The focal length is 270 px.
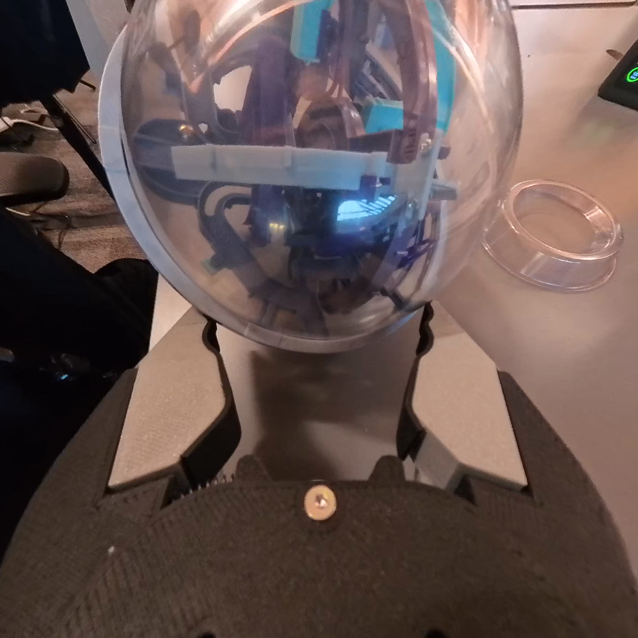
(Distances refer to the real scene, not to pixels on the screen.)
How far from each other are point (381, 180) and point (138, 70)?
7.3 cm

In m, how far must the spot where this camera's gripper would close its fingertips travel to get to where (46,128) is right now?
2.262

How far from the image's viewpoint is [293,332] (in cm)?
10.2

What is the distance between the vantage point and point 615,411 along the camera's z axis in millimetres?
164

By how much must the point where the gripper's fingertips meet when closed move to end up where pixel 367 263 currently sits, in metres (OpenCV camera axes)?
(0.017, -0.005, -0.063)

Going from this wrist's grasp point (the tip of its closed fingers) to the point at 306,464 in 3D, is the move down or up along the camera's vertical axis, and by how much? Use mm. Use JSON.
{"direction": "down", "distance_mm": 94}

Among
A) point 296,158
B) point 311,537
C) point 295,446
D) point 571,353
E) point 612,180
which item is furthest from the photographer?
point 612,180

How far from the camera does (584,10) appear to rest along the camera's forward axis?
44.5cm

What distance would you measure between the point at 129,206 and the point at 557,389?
9.40 inches

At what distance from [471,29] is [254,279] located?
0.094m

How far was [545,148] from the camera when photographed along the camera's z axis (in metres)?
0.280

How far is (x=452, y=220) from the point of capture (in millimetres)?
89

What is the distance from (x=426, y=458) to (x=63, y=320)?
0.915 feet

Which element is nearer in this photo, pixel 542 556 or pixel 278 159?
pixel 542 556

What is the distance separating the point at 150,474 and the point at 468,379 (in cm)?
8.7

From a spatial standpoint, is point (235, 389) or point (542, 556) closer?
point (542, 556)

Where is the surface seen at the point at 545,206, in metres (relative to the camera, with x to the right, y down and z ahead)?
(0.200, -0.099, 0.236)

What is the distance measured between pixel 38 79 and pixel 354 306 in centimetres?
34.5

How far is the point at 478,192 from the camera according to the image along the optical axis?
0.289 ft

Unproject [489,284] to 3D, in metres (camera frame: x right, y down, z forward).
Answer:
(0.130, -0.026, 0.204)

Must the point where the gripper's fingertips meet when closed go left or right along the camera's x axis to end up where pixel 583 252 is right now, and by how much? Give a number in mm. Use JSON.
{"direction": "right", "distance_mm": 213}

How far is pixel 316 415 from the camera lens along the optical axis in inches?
6.24

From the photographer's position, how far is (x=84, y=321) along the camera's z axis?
0.766 feet

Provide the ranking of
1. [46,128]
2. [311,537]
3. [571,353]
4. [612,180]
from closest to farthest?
[311,537] < [571,353] < [612,180] < [46,128]

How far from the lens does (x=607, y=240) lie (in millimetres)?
202

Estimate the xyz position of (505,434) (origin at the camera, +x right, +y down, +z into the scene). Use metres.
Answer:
(0.046, 0.029, 0.066)

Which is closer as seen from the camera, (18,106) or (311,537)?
(311,537)
